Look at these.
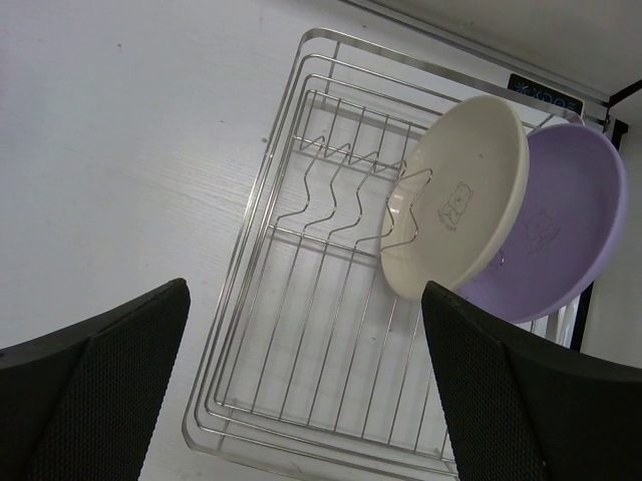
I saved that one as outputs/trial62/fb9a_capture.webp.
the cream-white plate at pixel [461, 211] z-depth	367 mm.
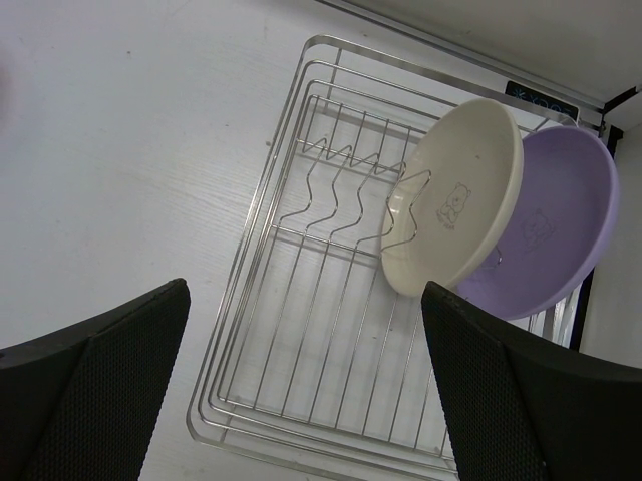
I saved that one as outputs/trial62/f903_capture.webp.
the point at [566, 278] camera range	312 mm.
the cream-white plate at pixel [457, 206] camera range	381 mm.
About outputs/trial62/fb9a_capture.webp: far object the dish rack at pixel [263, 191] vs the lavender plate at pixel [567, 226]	The dish rack.
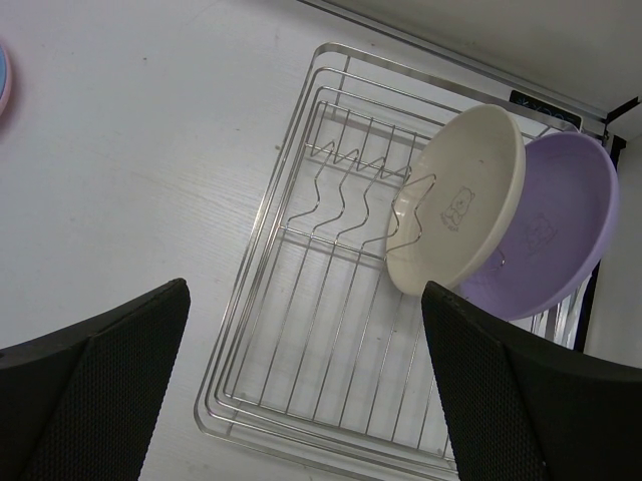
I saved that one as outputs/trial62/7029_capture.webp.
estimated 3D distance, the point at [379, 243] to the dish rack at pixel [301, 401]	207 mm.
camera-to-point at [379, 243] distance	485 mm.
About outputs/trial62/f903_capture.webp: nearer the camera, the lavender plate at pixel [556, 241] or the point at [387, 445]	The lavender plate at pixel [556, 241].
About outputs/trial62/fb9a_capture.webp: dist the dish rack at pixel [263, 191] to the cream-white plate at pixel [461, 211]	223 mm.
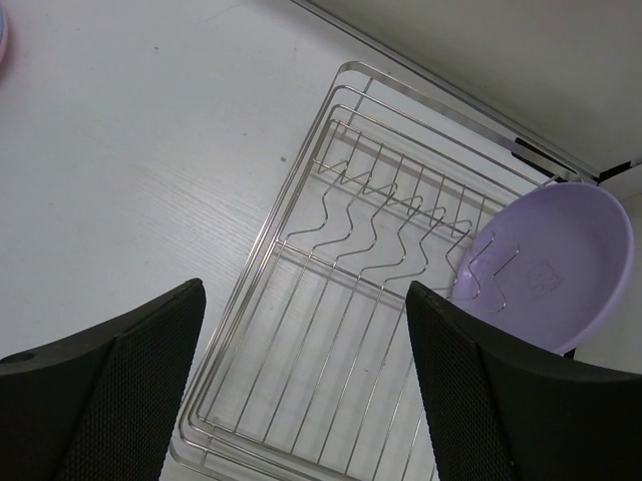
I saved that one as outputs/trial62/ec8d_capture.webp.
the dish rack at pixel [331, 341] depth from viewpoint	440 mm.
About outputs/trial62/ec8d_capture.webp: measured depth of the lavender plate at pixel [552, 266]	388 mm.
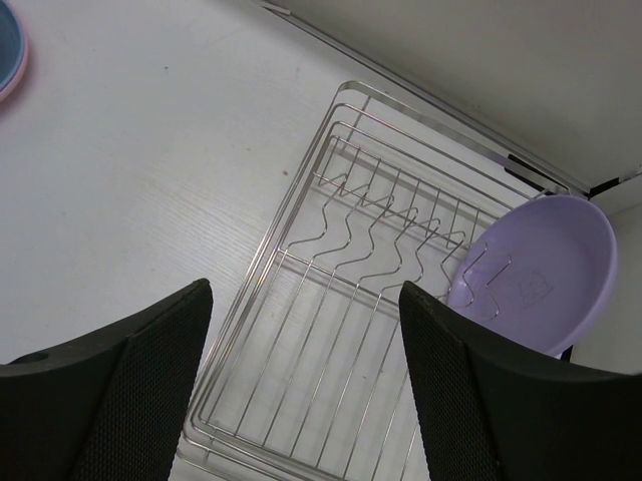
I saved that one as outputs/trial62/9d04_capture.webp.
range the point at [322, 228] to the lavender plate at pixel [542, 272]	248 mm.
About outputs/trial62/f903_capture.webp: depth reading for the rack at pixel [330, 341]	450 mm.
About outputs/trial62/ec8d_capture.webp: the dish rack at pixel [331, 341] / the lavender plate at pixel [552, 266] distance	241 mm.
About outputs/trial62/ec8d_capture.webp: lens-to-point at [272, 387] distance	416 mm.
